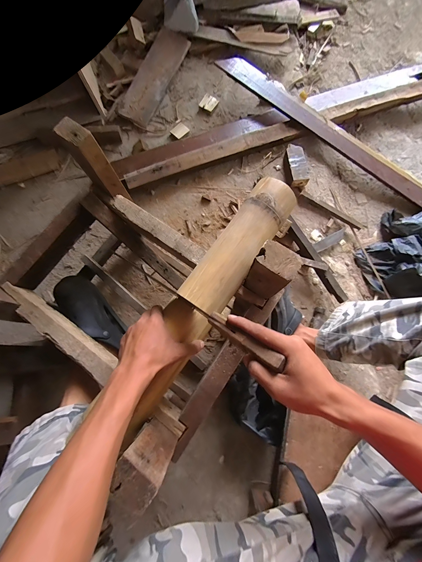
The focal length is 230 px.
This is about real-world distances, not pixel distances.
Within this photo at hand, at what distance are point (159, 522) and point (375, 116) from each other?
59.58 inches

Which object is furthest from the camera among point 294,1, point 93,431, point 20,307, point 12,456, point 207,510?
point 294,1

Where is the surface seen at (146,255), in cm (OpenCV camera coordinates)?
(-15.9, -6.3, 57.5)

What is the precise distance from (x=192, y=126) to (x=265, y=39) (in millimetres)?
437

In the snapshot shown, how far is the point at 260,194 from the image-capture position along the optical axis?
0.45m

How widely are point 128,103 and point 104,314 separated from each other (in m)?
0.81

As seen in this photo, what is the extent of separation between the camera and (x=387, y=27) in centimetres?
100.4

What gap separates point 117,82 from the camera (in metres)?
0.93

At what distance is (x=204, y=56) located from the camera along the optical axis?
0.97 meters

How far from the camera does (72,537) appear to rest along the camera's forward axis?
0.616 ft

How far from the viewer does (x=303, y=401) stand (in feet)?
0.83

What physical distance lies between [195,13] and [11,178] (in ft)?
3.08

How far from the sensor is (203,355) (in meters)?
0.70

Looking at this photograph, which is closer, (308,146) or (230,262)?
(230,262)

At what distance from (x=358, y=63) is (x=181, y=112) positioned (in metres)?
0.77

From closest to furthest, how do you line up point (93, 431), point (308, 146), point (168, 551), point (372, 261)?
1. point (93, 431)
2. point (168, 551)
3. point (372, 261)
4. point (308, 146)

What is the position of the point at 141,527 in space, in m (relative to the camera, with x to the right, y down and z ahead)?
(-0.180, 0.637, 0.604)

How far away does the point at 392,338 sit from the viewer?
478mm

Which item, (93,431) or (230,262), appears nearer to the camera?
(93,431)

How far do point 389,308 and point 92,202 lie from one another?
68.7 centimetres

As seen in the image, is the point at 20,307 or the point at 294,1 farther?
the point at 294,1

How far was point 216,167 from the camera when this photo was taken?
85.5cm

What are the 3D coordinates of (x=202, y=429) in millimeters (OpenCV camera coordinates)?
(-23, 419, 658)
